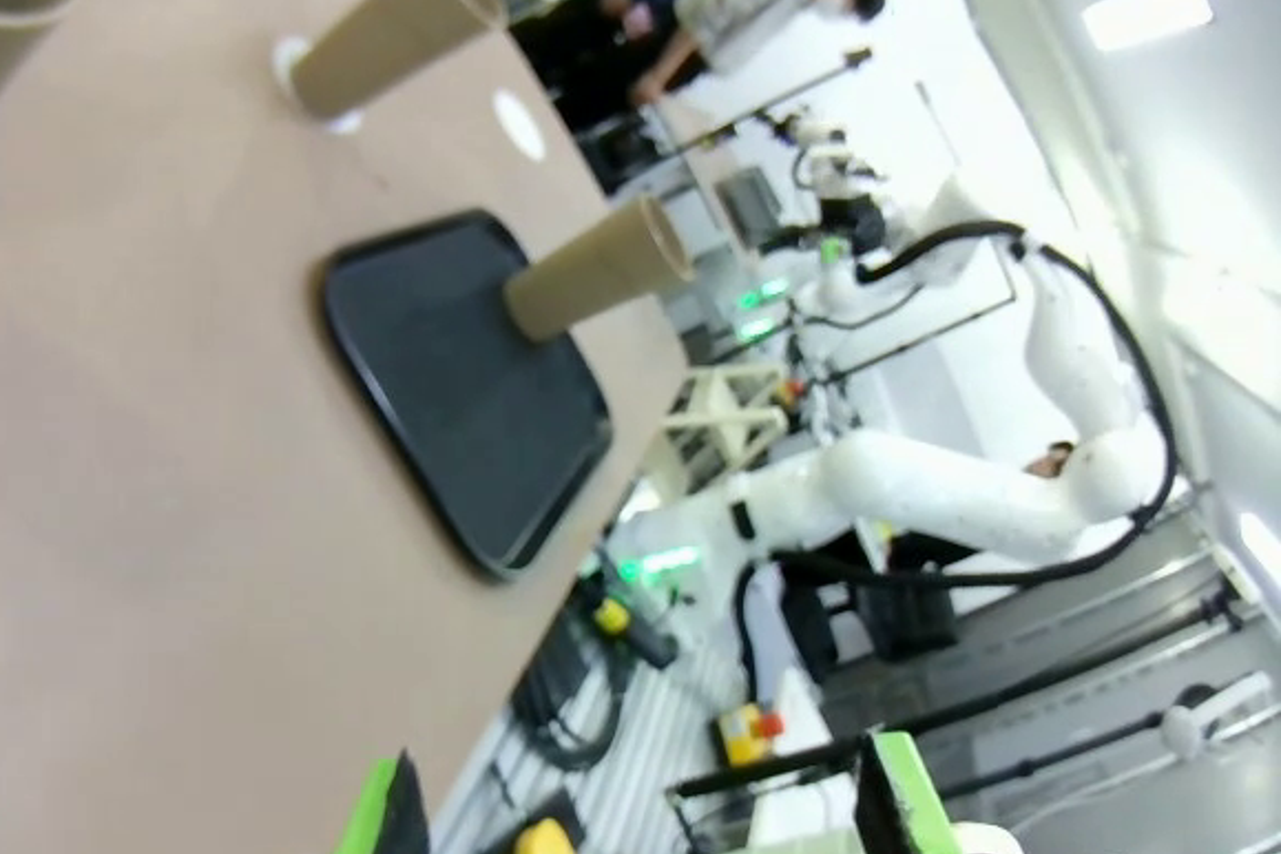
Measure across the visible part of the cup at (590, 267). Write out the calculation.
True size: about 6.9 cm
Endpoints: (577, 237), (608, 307)
Size in pixels = sqrt((608 - 577)^2 + (307 - 237)^2) = 77 px
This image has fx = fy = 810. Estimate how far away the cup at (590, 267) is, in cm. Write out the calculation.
Depth = focal length * true size / size in pixels = 810 * 6.9 / 77 = 72.6 cm
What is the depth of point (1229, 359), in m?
2.936
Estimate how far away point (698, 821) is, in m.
1.004
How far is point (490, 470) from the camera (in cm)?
61.0
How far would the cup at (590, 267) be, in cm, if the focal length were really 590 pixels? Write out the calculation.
Depth = focal length * true size / size in pixels = 590 * 6.9 / 77 = 52.9 cm
